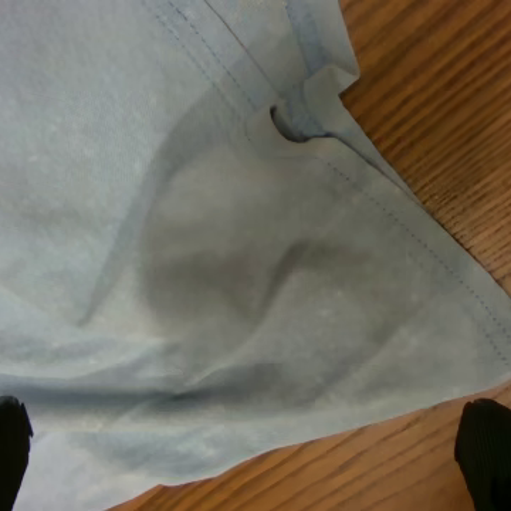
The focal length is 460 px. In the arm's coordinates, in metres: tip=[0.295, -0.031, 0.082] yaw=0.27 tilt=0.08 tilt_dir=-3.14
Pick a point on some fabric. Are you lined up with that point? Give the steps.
Fabric: pixel (81, 249)
Going straight down, the gripper lands at: (263, 250)
Error right in the image ≈ -0.074 m
Error up in the image ≈ -0.003 m
Image right, in the arm's axes = (cos(yaw), sin(yaw)) = (cos(0.27), sin(0.27)) = (0.964, 0.267)
Image up, in the arm's axes = (-sin(yaw), cos(yaw)) = (-0.267, 0.964)
Move = error right × image right + error up × image up = -0.074 × (0.964, 0.267) + (-0.003) × (-0.267, 0.964) = (-0.071, -0.023) m
Goal = tip + move = (0.295, -0.031) + (-0.071, -0.023) = (0.224, -0.054) m
Length of the move = √((-0.071)² + (-0.023)²) = 0.075 m
Lined up (within 0.02 m)? 0.075 ≥ 0.02, so no
